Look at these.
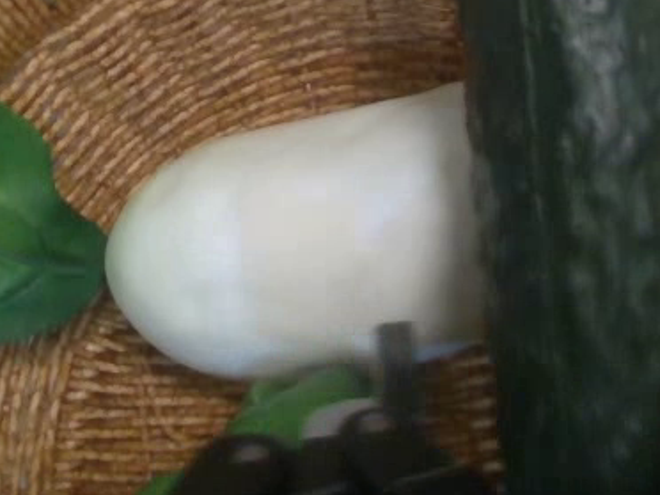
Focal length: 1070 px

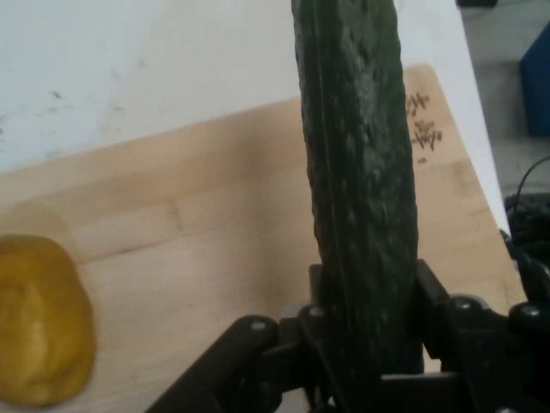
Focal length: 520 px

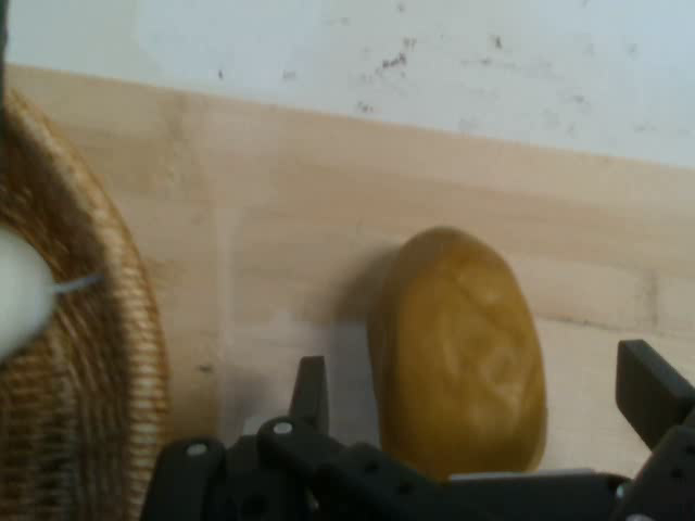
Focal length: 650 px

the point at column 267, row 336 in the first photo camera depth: 230 millimeters.
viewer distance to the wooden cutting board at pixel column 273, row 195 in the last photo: 257 millimeters.
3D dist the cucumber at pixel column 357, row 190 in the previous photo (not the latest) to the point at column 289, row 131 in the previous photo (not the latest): 187 millimeters.
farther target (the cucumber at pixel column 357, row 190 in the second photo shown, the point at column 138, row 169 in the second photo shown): The point at column 138, row 169 in the second photo shown.
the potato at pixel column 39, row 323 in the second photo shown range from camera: 243 millimeters.
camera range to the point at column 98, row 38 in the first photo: 258 millimeters.
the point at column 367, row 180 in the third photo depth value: 261 millimeters.
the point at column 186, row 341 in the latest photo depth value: 241 millimeters.
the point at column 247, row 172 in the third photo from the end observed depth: 227 millimeters.
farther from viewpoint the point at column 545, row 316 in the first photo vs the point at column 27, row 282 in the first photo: The point at column 27, row 282 in the first photo.
